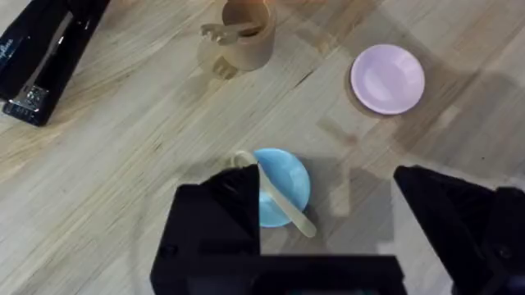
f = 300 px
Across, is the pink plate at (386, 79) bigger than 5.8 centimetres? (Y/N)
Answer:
Y
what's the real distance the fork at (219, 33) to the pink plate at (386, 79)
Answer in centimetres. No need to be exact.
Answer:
19 centimetres
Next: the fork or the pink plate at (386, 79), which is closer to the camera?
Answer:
The fork
